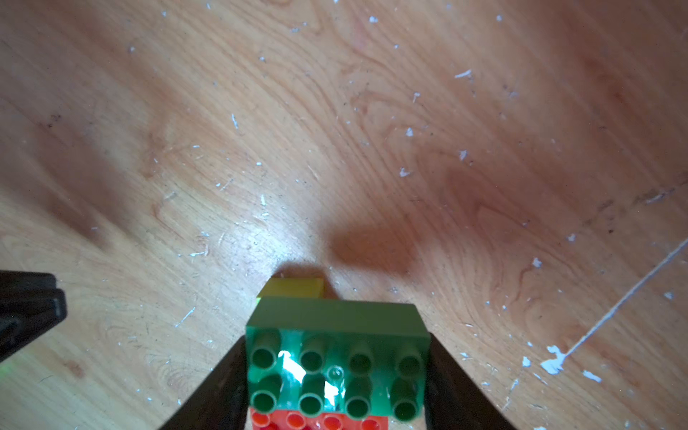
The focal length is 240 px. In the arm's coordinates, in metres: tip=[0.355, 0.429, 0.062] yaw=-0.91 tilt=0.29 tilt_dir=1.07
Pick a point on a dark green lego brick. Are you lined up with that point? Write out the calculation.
Dark green lego brick: pixel (331, 316)
Where the gripper would land: (338, 347)
Gap right in the image: about -0.001 m
Gap up in the image: about 0.018 m
Image right, in the arm's axes = (cos(yaw), sin(yaw)) = (cos(-0.91), sin(-0.91)) = (0.614, -0.790)
Image up, in the arm's axes = (-sin(yaw), cos(yaw)) = (0.790, 0.614)
Move = gap right * image right + gap up * image up = -0.001 * (0.614, -0.790) + 0.018 * (0.790, 0.614) = (0.014, 0.012) m
Goal = tip + move = (0.355, 0.429) + (0.014, 0.012) = (0.369, 0.441) m
Length of the move = sqrt(0.014^2 + 0.012^2) = 0.018 m
Lined up (within 0.02 m)? 0.018 < 0.02, so yes
